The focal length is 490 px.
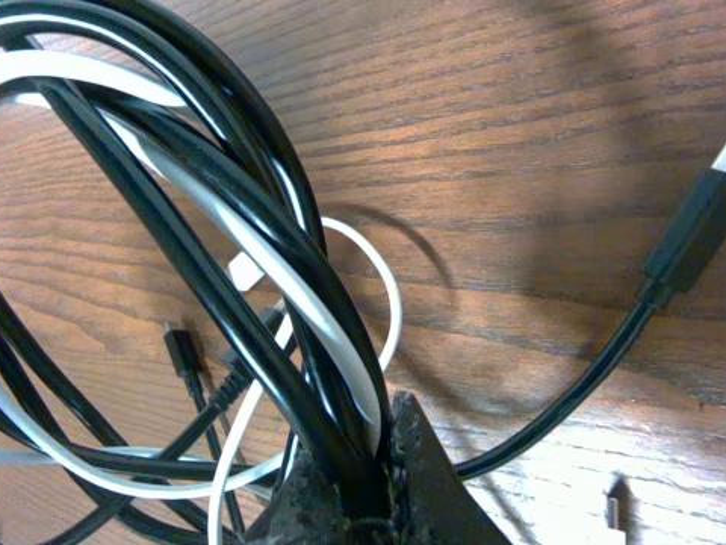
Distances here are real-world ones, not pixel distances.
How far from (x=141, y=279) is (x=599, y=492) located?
8.59 inches

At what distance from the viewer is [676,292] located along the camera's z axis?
4.68 inches

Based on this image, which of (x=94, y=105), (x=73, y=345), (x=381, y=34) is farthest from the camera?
(x=73, y=345)

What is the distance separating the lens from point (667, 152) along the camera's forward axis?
0.407 ft

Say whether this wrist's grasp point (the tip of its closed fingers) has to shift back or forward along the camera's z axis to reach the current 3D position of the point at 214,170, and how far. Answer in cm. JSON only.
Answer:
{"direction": "back", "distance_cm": 2.1}

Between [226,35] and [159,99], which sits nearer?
[159,99]

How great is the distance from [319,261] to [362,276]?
9.6 cm

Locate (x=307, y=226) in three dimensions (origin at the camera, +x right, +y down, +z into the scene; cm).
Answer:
(-0.9, -0.8, 8.3)

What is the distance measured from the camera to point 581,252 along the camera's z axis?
0.440 feet

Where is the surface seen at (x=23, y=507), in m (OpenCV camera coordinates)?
(-0.212, 0.147, 0.304)

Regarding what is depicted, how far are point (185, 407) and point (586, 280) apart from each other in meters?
0.177

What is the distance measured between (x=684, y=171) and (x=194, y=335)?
0.194m

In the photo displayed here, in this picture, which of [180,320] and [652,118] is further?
[180,320]

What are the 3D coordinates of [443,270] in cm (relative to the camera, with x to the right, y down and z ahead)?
(2.6, -0.1, 15.6)

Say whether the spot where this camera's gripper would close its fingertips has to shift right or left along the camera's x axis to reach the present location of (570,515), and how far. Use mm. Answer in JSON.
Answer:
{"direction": "right", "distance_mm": 56}

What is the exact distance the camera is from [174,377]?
0.747 ft

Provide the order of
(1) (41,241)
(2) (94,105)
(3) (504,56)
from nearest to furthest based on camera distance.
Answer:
(2) (94,105), (3) (504,56), (1) (41,241)

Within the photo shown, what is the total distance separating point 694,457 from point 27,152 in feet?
1.307

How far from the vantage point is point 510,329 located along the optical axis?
0.144 metres

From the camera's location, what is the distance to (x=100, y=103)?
7.7 centimetres

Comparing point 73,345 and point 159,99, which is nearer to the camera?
point 159,99

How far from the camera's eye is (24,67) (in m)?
0.077

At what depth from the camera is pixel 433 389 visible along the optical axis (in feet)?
0.511

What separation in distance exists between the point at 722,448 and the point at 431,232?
0.094 m

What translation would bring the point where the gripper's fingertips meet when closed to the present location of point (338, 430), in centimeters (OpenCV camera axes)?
(-0.3, -1.1, -2.1)

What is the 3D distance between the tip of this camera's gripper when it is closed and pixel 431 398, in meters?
0.065

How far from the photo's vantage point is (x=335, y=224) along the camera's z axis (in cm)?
17.8
